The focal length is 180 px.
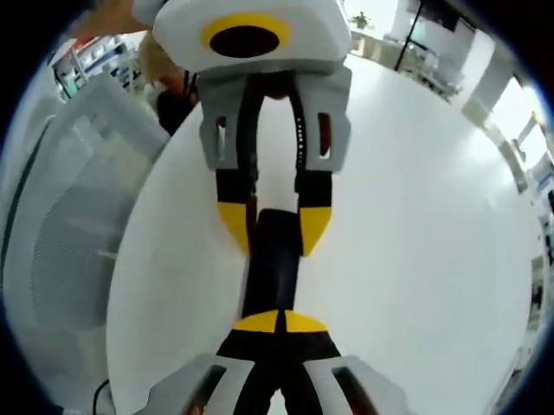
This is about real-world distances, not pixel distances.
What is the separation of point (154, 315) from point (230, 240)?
109 mm

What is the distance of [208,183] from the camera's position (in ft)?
0.58

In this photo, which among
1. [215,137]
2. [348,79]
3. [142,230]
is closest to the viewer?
[348,79]

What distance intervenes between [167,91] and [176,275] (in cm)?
95.5

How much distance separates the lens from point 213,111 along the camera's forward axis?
89 mm

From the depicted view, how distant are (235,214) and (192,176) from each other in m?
0.10

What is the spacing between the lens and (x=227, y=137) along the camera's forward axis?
0.10 meters

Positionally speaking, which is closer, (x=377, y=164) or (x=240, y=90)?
(x=240, y=90)

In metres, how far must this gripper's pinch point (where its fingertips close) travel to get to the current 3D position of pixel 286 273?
0.02

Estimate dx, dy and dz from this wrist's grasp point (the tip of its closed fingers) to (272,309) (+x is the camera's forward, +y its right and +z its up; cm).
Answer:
(-0.5, -1.6, -0.7)

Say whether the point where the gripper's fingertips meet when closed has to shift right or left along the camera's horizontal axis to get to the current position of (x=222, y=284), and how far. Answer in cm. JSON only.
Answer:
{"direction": "left", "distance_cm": 5.9}

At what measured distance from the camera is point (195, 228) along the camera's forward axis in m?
0.16

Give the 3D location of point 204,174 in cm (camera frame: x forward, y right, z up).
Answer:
(18.0, -7.9, 5.2)

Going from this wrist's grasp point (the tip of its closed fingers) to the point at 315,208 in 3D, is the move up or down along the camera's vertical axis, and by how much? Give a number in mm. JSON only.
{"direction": "up", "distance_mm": 64}

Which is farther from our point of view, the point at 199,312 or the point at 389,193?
the point at 389,193

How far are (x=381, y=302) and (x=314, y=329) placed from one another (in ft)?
0.32

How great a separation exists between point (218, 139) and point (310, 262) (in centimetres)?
11.7

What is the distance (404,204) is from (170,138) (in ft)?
1.04

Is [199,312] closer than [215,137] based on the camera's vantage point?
No

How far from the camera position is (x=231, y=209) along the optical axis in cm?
12.0

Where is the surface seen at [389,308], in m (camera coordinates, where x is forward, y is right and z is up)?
(0.134, 0.103, -0.079)

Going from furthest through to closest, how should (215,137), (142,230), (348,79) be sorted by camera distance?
(142,230)
(215,137)
(348,79)

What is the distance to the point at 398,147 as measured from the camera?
0.20m

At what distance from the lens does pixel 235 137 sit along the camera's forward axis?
0.10 metres

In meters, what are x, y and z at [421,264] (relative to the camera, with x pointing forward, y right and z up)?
(0.147, 0.150, -0.044)

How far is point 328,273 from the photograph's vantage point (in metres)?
0.15

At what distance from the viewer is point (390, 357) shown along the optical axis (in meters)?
0.12
